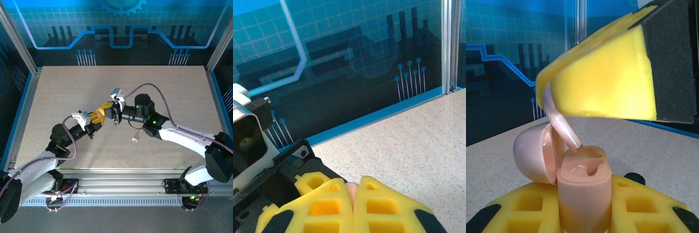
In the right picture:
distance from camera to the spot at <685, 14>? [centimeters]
About 7.6 centimeters

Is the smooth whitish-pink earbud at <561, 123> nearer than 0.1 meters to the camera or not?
Yep

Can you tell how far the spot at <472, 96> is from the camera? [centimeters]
About 56.3 centimeters

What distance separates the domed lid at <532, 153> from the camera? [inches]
About 2.5 inches

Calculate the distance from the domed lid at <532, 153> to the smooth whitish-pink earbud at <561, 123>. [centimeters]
About 1.9 centimeters

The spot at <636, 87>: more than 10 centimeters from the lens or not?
Nope

